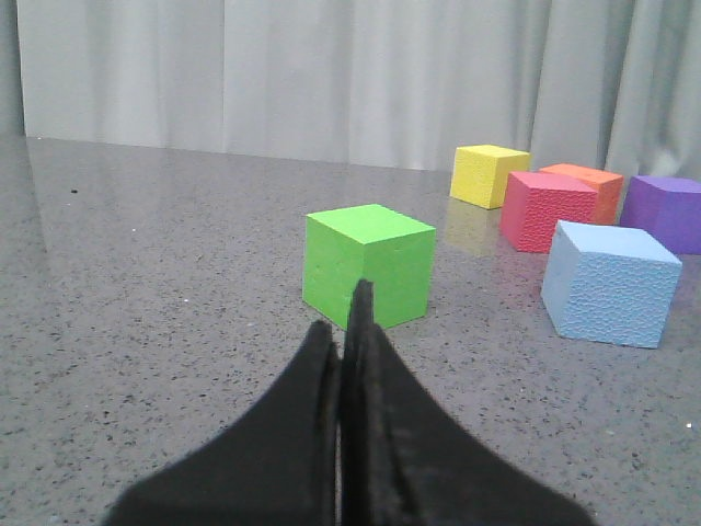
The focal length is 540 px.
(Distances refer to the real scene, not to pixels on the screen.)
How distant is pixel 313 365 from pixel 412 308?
250 millimetres

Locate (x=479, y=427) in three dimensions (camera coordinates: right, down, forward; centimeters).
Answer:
(6.0, 8.9, 25.5)

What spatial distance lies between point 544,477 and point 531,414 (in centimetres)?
4.2

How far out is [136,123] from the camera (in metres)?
0.776

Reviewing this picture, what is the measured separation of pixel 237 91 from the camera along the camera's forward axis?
75.3 cm

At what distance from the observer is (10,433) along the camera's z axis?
0.228 m

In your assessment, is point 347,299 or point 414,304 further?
point 414,304

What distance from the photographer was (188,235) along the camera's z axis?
0.462 meters

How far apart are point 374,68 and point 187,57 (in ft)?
0.839

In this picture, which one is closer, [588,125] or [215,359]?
[215,359]

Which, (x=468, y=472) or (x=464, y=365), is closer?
(x=468, y=472)

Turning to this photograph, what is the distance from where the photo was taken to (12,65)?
0.761 metres

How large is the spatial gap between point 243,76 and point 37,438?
60.4 cm

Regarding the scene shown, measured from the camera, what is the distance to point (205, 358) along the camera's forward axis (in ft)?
0.952

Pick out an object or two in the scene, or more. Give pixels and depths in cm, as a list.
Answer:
- green cube [369,264]: 30.8 cm

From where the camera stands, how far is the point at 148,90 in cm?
76.0

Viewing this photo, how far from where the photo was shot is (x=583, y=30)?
0.699 m

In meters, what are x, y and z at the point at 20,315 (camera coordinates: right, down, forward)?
(-0.195, 0.045, 0.319)
